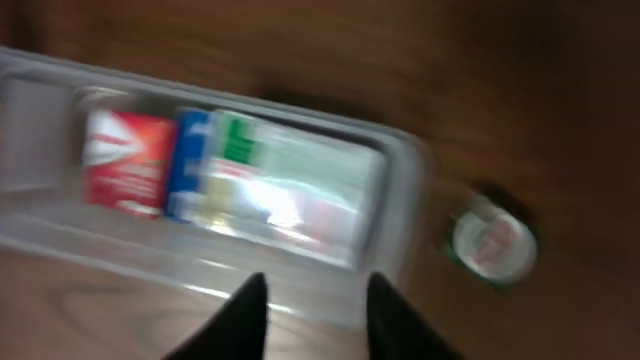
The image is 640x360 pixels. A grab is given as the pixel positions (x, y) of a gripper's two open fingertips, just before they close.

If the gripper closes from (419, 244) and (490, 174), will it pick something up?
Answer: No

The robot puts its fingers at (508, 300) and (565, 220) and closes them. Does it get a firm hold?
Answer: No

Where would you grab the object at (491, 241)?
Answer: [[456, 271], [514, 204]]

